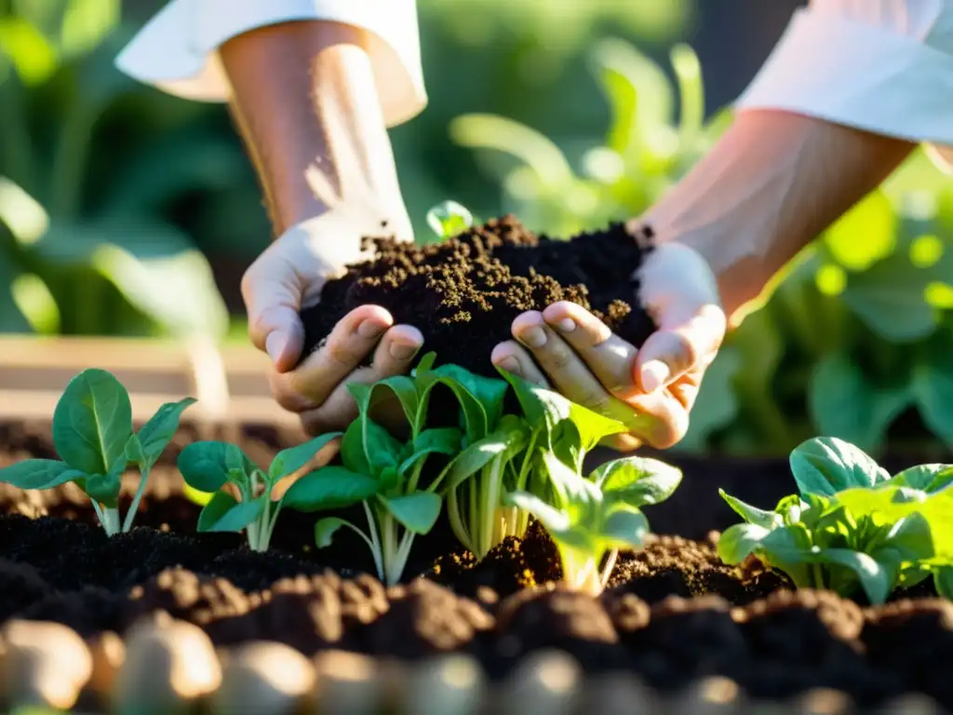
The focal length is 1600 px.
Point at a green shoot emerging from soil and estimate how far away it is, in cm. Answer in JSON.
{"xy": [256, 487], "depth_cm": 66.6}
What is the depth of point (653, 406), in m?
0.654
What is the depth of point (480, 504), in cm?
62.1
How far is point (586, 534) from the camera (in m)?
0.544
